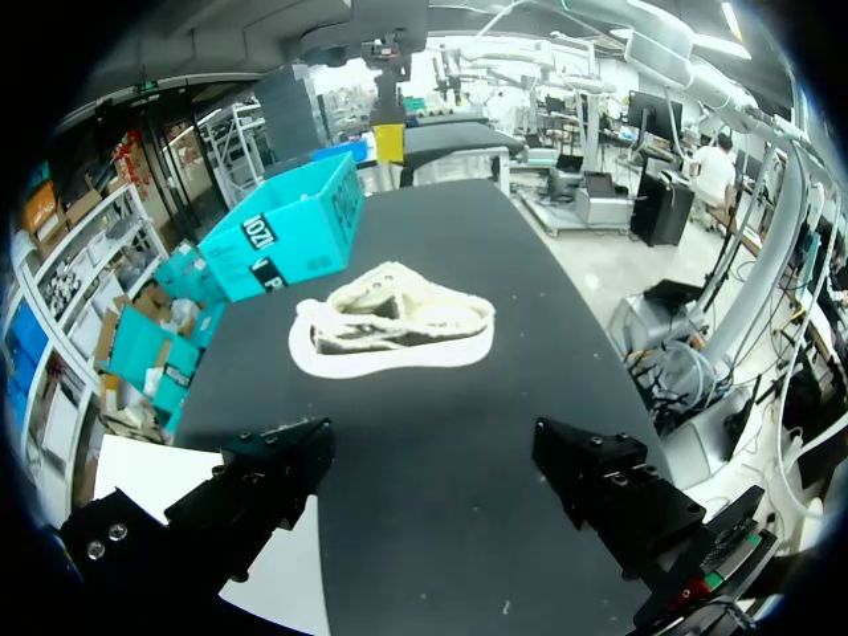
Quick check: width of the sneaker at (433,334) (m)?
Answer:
0.124 m
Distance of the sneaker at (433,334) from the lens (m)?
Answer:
0.292 m
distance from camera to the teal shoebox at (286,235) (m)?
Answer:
0.424 m
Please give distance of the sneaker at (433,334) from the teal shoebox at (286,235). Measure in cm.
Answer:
33.2 cm
